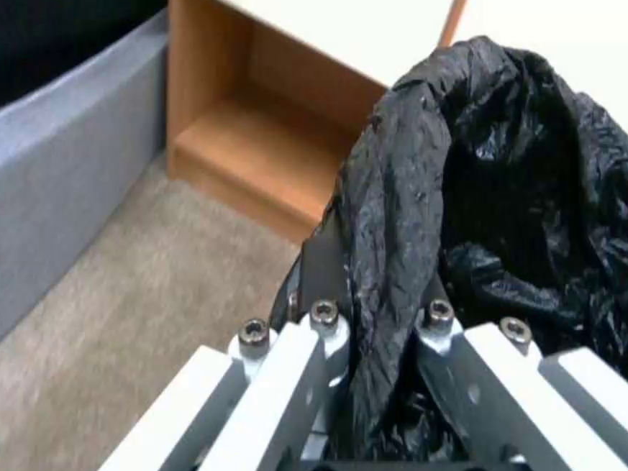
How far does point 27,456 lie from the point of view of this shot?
373 mm
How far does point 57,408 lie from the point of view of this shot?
405 mm
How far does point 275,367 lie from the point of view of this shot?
79 mm
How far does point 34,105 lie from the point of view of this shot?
406 mm
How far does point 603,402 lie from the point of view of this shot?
67 mm
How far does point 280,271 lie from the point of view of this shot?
626 mm
